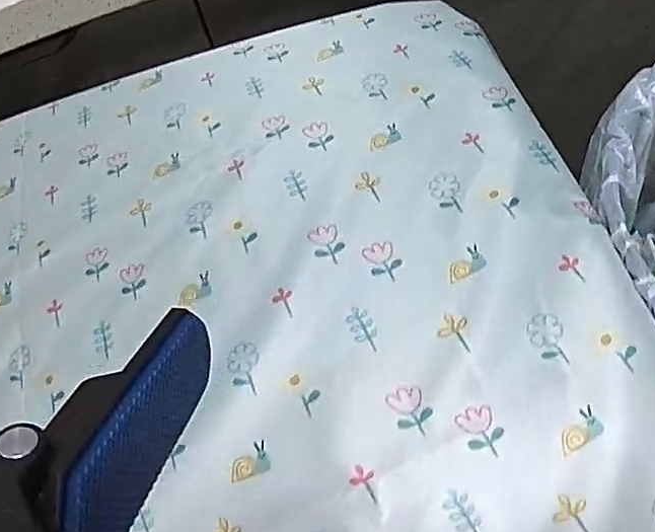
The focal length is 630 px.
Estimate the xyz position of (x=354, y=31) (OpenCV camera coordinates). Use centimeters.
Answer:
(1.6, -16.2, 41.5)

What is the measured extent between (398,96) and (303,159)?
7.1cm

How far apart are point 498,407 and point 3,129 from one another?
0.420m

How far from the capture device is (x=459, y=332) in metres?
0.274

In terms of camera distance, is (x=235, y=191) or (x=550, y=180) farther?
(x=235, y=191)

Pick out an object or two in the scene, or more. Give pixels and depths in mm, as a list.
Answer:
- flowered cloth [278,284]: 310 mm

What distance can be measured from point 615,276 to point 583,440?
8.2 centimetres

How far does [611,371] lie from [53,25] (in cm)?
46.8

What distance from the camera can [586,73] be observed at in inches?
24.31

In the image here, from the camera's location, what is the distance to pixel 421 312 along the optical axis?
28.4 cm

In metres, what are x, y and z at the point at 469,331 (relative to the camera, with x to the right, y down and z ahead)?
(0.062, 0.030, 0.273)

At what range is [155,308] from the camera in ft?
1.047

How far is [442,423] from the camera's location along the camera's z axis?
0.829 feet

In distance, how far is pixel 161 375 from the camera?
10.6 cm

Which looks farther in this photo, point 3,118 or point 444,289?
point 3,118

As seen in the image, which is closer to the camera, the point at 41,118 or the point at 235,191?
the point at 235,191

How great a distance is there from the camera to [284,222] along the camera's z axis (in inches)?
13.05

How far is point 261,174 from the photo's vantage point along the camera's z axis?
354mm
